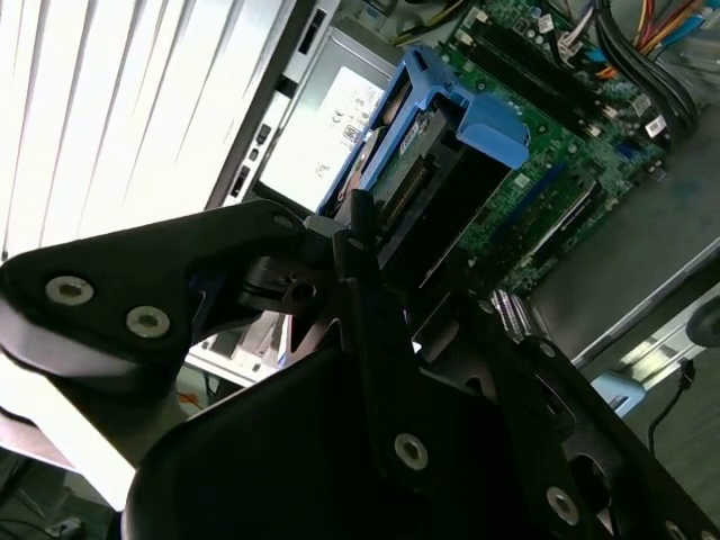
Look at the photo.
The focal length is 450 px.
- Checking: how far is the disk at pixel (x=422, y=146) from point (x=665, y=367), in metres?
- 0.642m
- Let me check the distance from point (x=250, y=79) to point (x=380, y=311). I need it in metres.
- 0.415m
- How far into the scene is the disk at pixel (x=422, y=146), counting from the camera, in metres?
- 0.134m
- how much further is point (x=665, y=367) than point (x=143, y=401) from the cam
I need it in metres.
- 0.534m
- In this picture, how far from the camera is point (x=380, y=311), in metres?
- 0.092m
- Please determine how far apart point (x=537, y=452) and point (x=368, y=320) are. I need it in metres.
- 0.038m
